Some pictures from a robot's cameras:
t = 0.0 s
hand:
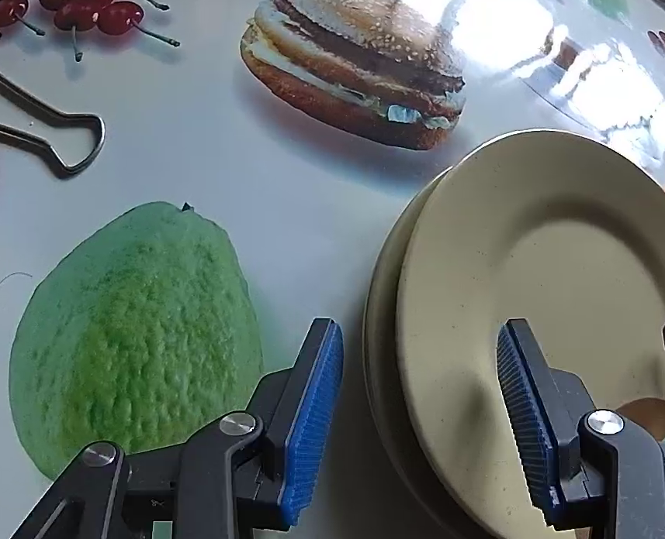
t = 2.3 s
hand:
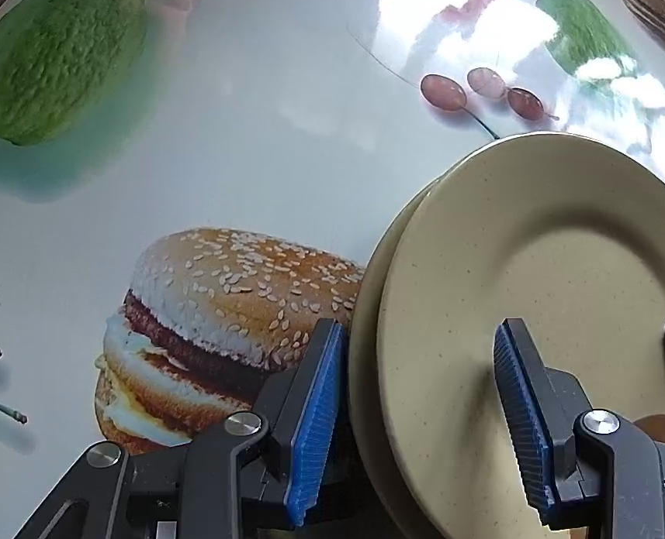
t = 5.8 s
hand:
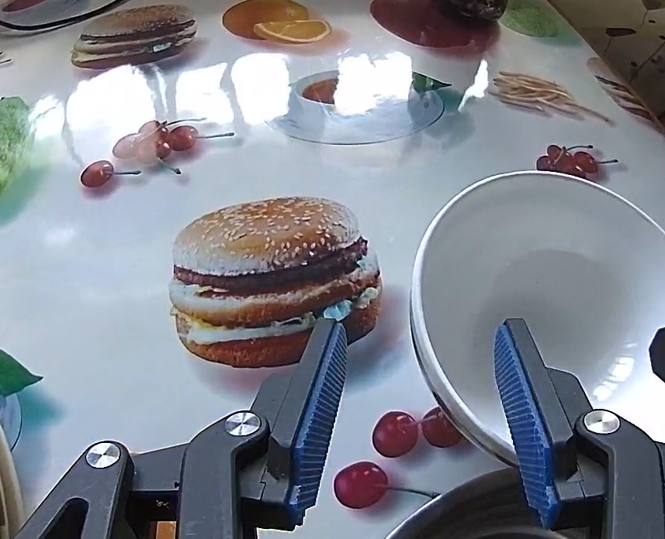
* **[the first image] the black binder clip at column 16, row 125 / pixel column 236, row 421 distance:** 0.12 metres
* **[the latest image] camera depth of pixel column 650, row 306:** 0.15 metres
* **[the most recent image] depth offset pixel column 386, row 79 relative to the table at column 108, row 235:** 0.07 metres
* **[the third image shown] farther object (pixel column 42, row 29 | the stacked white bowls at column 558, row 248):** pixel column 42, row 29
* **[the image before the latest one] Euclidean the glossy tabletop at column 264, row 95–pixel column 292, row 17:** 0.04 metres
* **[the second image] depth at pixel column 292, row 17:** 0.17 metres
